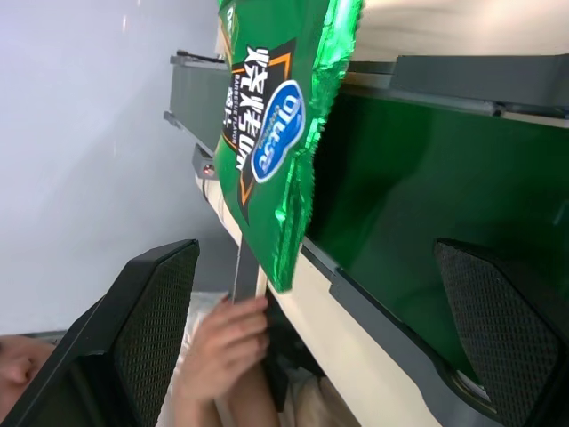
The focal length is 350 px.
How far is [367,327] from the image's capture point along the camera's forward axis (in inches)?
5.33

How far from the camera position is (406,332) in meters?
0.117

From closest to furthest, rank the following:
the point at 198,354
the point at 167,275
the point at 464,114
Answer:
the point at 167,275, the point at 464,114, the point at 198,354

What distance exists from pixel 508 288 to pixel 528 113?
0.049 metres

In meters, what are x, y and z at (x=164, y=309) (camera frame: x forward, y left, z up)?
(0.076, 0.026, -0.020)

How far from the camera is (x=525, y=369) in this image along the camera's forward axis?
6.3cm

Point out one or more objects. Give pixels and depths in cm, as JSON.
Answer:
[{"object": "bag", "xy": [276, 133], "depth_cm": 14.1}]

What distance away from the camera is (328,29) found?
0.099 metres

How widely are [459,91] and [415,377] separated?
0.296 feet

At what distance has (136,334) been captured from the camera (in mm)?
63

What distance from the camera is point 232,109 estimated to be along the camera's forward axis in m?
0.199

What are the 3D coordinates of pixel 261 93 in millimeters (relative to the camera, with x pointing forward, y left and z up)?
(160, 11, 56)

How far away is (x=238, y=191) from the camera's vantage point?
182 millimetres

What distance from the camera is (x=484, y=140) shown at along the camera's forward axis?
9.9cm

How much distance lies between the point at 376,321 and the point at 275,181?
6.5cm

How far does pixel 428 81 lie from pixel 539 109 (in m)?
0.036

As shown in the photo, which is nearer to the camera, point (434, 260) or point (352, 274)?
point (434, 260)

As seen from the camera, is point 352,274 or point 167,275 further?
point 352,274
